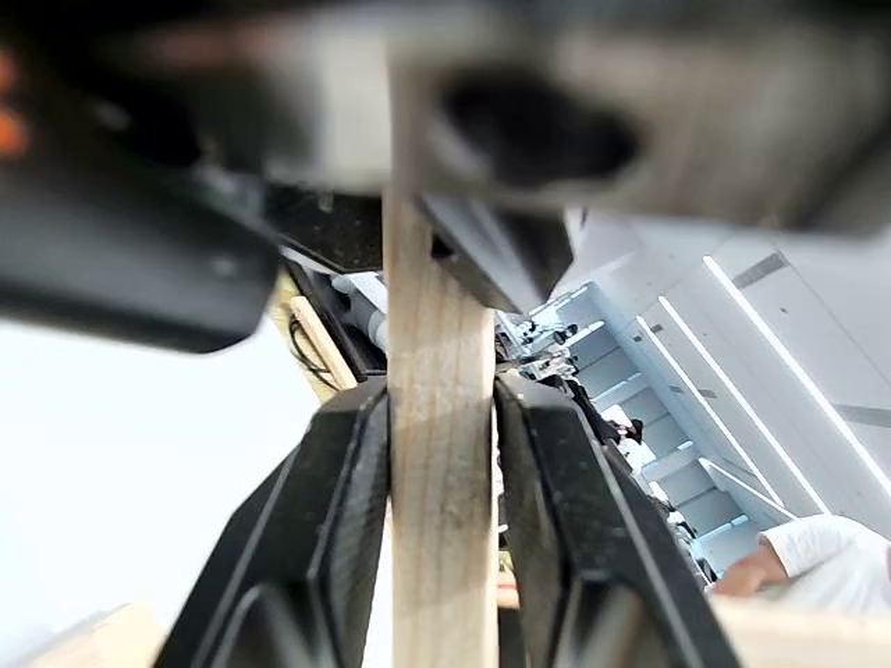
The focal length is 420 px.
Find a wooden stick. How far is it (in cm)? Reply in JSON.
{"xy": [440, 365], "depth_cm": 8.6}
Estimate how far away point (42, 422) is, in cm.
20.8
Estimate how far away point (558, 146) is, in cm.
4.6
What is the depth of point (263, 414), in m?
0.352
